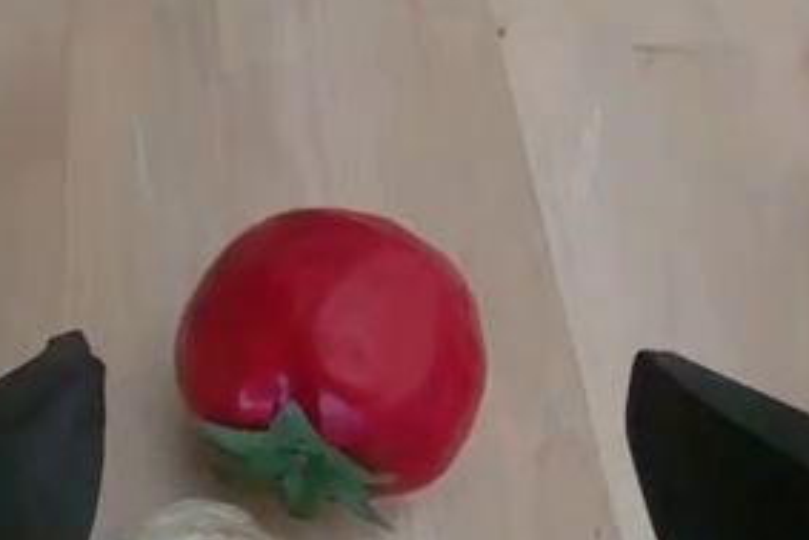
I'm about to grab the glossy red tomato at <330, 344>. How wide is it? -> 2.6in
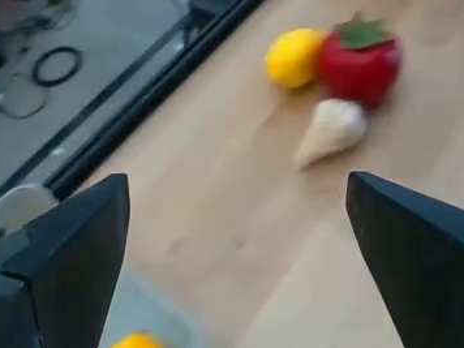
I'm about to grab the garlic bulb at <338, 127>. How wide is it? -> 2.0in
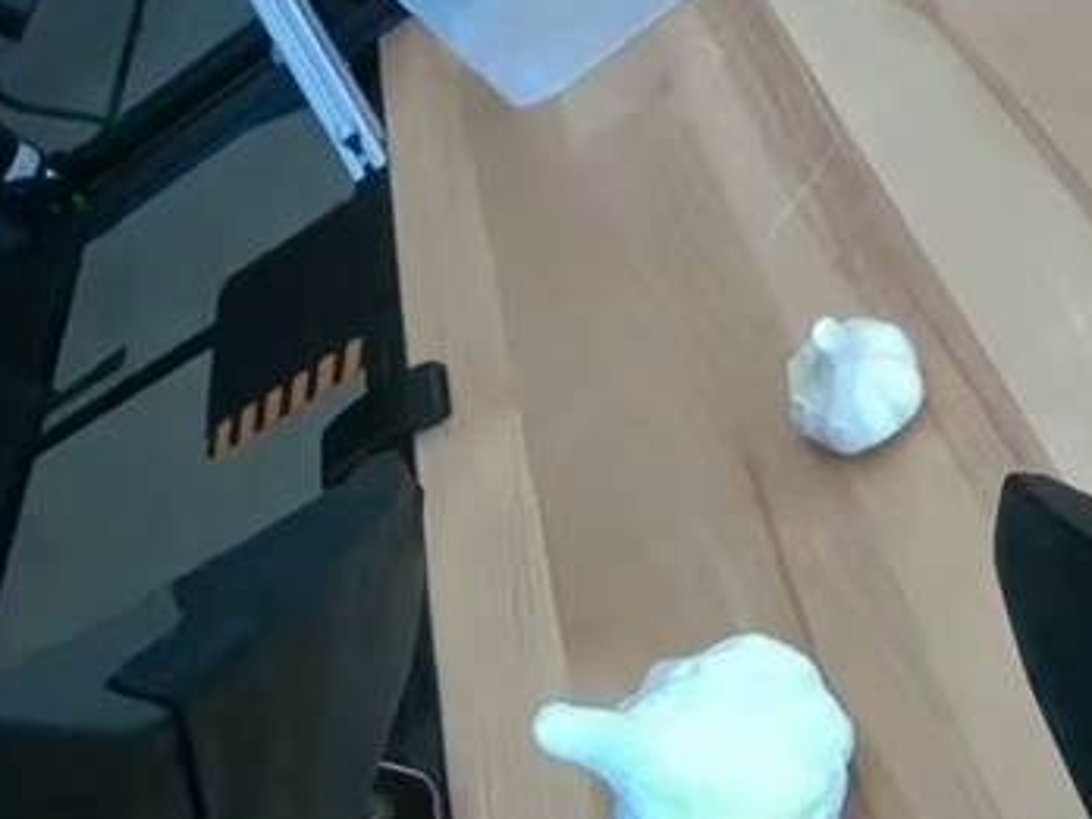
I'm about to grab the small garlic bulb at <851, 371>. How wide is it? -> 1.3in
